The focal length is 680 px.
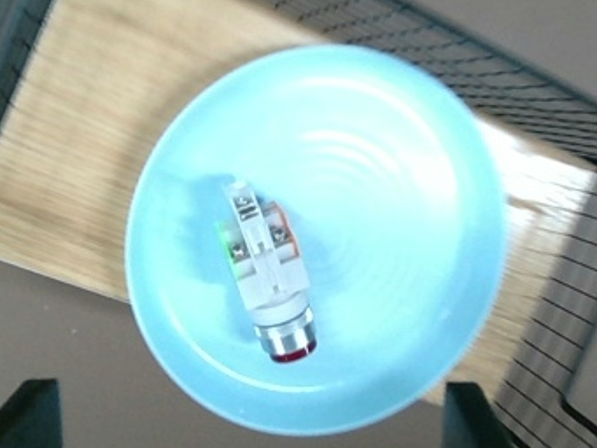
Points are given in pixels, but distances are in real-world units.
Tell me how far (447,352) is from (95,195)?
18.4 cm

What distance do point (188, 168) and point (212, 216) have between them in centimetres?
2.7

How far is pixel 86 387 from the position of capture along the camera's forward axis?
1.579 feet

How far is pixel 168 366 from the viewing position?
0.310 meters

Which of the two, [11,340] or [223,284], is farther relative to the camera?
[11,340]

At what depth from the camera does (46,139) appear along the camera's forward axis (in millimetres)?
290

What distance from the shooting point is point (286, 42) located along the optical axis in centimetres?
30.6

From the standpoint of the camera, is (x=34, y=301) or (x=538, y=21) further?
(x=538, y=21)

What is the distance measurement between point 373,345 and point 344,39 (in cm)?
15.2

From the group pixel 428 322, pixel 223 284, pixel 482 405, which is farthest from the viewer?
pixel 428 322

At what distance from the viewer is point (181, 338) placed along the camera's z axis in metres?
0.323

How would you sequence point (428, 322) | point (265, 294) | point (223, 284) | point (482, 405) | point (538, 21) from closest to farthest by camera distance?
point (482, 405) < point (265, 294) < point (223, 284) < point (428, 322) < point (538, 21)

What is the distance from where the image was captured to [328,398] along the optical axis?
343mm

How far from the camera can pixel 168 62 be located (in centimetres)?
29.5

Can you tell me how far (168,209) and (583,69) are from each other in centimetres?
37.3

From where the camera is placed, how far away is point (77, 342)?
1.552 feet

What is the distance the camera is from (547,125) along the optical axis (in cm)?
33.2

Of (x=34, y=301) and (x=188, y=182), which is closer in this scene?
(x=188, y=182)

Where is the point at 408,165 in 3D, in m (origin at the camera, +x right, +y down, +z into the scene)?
(0.054, -0.029, 0.329)

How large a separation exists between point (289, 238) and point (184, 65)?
90 mm

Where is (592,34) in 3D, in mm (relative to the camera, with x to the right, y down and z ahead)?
(230, -148, 518)

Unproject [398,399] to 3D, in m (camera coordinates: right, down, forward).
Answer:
(0.048, 0.084, 0.334)

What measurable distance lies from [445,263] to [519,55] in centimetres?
23.7
